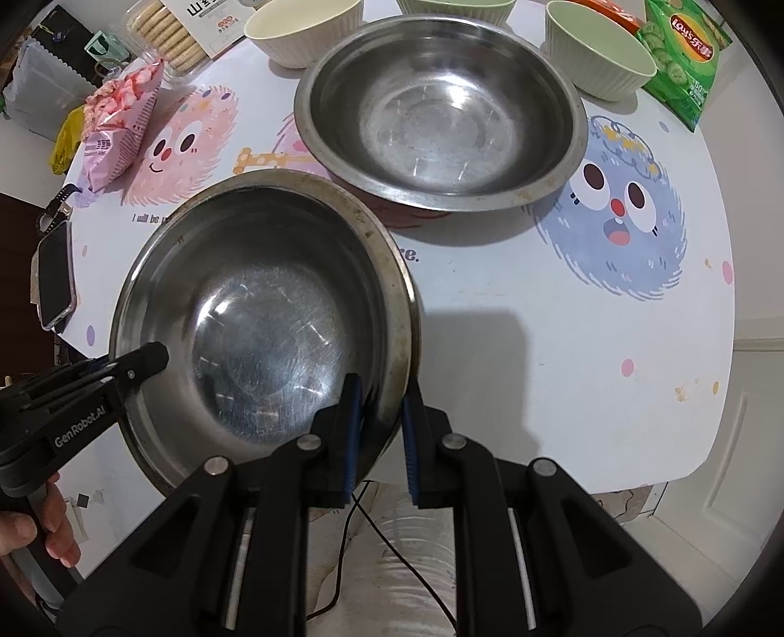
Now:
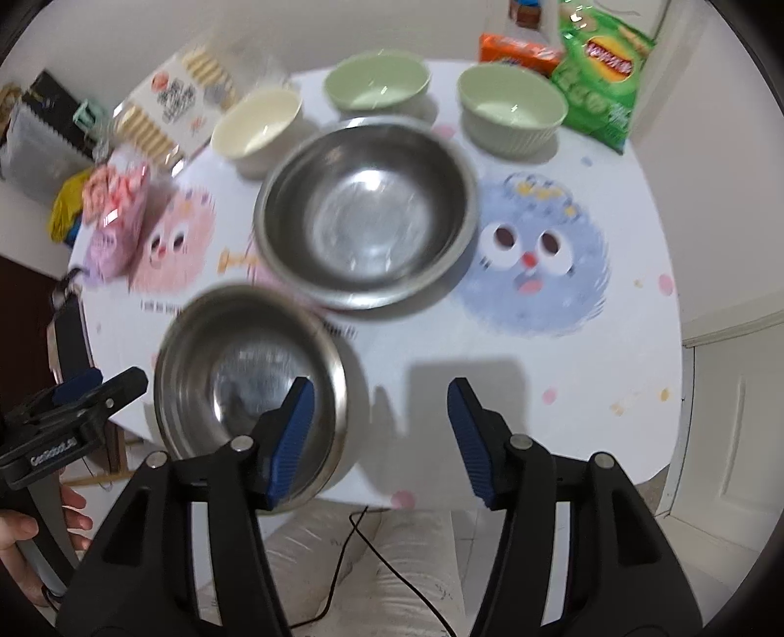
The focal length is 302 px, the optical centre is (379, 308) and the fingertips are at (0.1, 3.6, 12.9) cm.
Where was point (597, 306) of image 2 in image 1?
[675, 275]
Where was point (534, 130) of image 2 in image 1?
[628, 74]
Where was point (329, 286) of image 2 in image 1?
[389, 183]
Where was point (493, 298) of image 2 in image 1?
[584, 240]
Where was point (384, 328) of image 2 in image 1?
[458, 253]
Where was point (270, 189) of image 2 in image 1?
[321, 68]
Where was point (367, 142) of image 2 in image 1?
[447, 41]
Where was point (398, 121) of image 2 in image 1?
[486, 27]
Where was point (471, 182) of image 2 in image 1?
[576, 102]
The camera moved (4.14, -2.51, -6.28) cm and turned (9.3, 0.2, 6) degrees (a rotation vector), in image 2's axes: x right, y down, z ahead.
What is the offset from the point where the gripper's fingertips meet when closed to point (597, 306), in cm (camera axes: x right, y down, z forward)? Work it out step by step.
In image 1: (675, 275)
Lens distortion: too large to triangulate
Estimated depth ≈ 22.4 cm
Right of the camera ≈ 20.0 cm
Down from the camera ≈ -0.2 cm
Offset = (right, down, depth) - fingertips = (20.0, -0.2, 22.4) - (0.1, 3.6, 12.9) = (19.9, -3.8, 9.5) cm
Between the fingers? no
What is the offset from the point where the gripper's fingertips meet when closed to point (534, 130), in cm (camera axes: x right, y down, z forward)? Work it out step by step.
In image 1: (628, 74)
Lens distortion: too large to triangulate
Estimated depth ≈ 21.0 cm
Right of the camera ≈ 13.9 cm
Down from the camera ≈ -15.9 cm
Offset = (right, down, depth) - fingertips = (13.9, -15.9, 21.0) - (0.1, 3.6, 12.9) = (13.8, -19.5, 8.1) cm
Between the fingers? no
